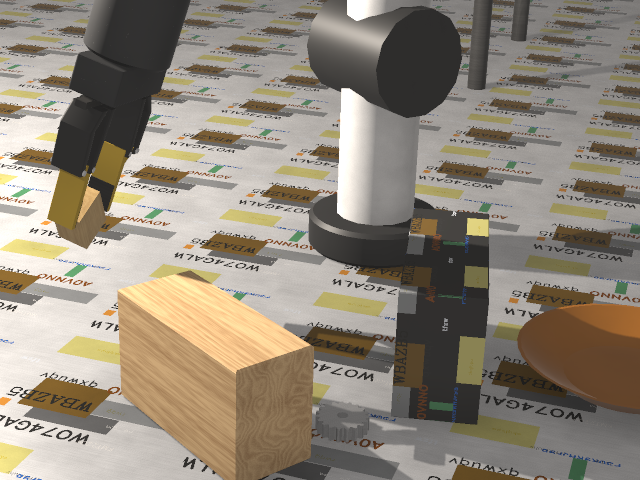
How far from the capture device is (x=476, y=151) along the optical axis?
57.59 inches

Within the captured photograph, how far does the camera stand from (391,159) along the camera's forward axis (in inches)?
43.01

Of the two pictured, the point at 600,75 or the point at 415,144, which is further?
the point at 600,75

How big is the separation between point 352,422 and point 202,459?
0.112 meters

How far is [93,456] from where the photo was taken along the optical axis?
0.790 meters

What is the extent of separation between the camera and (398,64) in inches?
40.72

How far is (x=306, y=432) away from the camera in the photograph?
78.3cm

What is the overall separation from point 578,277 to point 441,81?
9.10 inches

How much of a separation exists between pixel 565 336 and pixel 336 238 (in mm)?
254

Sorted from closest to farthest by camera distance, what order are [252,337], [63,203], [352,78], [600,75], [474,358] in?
[252,337]
[474,358]
[63,203]
[352,78]
[600,75]

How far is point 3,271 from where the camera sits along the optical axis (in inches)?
42.24

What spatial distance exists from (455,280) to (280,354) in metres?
0.158

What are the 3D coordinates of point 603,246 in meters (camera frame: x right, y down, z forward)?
(0.292, 0.007, 1.177)

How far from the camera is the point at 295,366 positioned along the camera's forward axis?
0.756 meters

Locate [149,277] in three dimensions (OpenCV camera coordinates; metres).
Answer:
(-0.160, 0.035, 1.071)

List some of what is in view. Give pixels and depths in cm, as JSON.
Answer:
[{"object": "gear", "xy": [342, 422], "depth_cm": 82.1}]

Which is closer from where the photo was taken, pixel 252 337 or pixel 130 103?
pixel 252 337

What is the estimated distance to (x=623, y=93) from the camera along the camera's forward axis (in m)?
1.759
